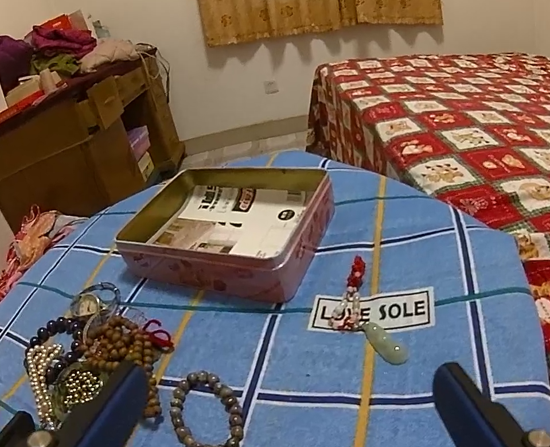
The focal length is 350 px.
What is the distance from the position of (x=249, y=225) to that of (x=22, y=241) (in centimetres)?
106.9

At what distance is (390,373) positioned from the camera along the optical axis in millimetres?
212

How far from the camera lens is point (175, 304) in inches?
12.46

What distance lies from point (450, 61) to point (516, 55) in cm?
57.2

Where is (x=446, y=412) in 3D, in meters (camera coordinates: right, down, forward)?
(0.051, 0.054, 0.084)

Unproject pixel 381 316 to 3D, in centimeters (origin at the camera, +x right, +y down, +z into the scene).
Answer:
(8.2, 7.1, 25.6)

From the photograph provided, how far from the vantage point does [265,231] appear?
0.381 m

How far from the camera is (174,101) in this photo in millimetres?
2206

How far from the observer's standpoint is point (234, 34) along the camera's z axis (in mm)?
1930

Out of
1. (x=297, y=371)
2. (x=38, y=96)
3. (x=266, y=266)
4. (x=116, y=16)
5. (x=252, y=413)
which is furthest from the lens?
(x=116, y=16)

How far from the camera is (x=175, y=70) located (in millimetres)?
2084

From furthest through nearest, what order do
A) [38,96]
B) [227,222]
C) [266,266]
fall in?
1. [38,96]
2. [227,222]
3. [266,266]

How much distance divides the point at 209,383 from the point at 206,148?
2285 mm

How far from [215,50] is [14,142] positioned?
138.7 cm

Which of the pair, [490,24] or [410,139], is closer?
[410,139]

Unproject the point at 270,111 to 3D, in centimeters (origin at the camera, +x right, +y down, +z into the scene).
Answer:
(-3.5, -76.0, 230.6)

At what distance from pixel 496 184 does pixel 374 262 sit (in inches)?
9.05

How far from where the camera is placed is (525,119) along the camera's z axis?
0.559m

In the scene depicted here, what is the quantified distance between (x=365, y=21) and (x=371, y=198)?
192.8 cm

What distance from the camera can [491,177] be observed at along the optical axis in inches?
15.77

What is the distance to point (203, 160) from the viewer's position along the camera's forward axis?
2.261 m

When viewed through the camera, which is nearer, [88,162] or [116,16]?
[88,162]

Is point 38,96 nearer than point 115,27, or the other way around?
point 38,96
